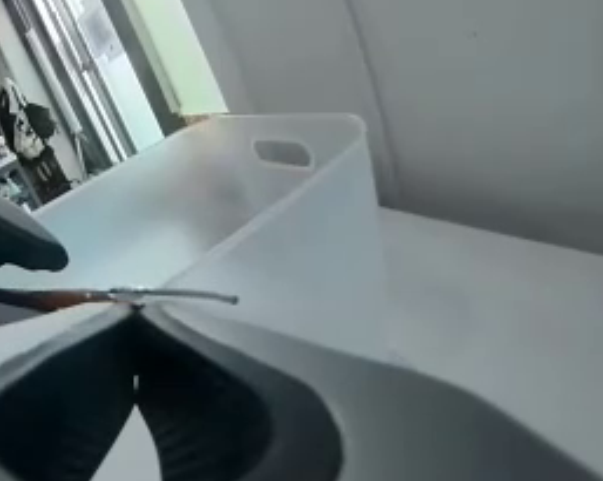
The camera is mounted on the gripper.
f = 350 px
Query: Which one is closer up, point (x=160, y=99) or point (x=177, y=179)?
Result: point (x=177, y=179)
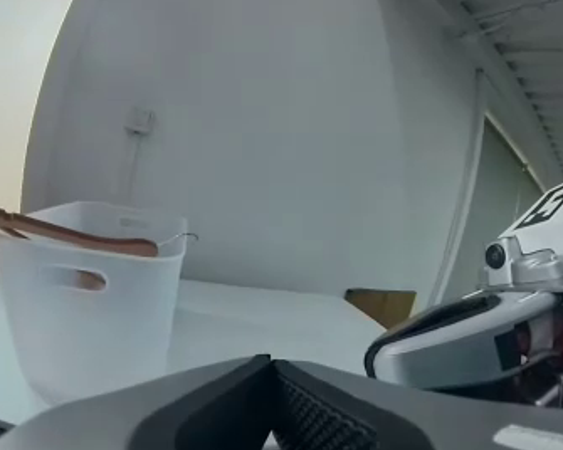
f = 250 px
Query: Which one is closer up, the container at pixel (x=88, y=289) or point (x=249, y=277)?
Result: the container at pixel (x=88, y=289)
